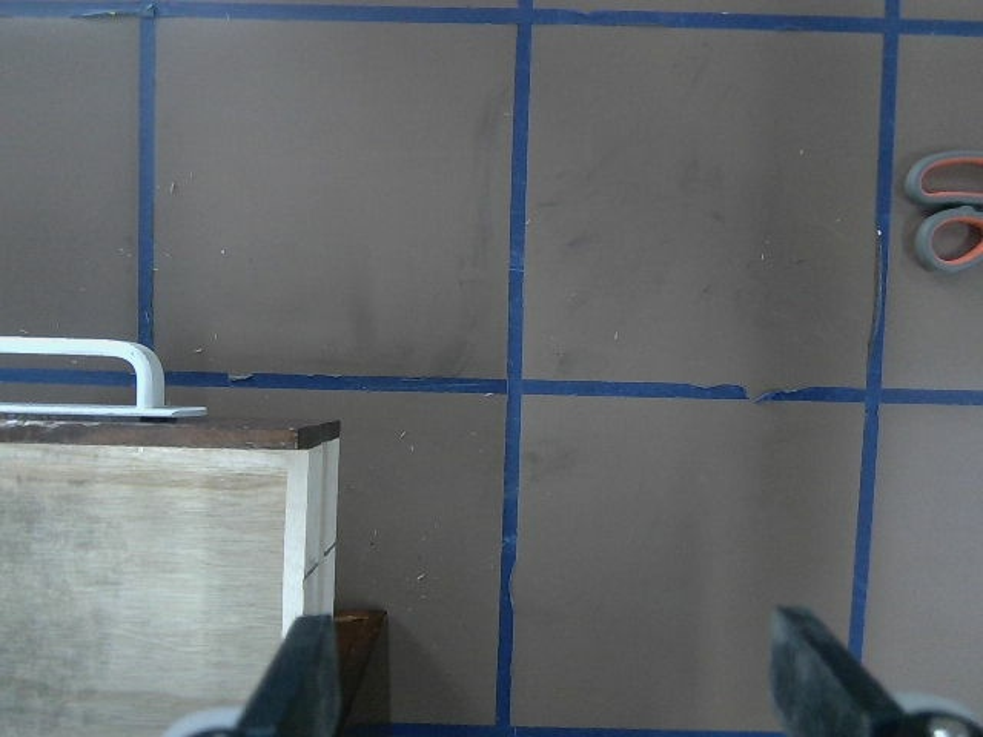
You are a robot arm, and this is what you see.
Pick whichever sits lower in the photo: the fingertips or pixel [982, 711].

pixel [982, 711]

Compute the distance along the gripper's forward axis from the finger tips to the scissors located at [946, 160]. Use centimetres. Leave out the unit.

31.5

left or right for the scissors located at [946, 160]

right

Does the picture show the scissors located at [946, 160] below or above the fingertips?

above

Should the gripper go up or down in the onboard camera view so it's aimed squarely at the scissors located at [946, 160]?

up

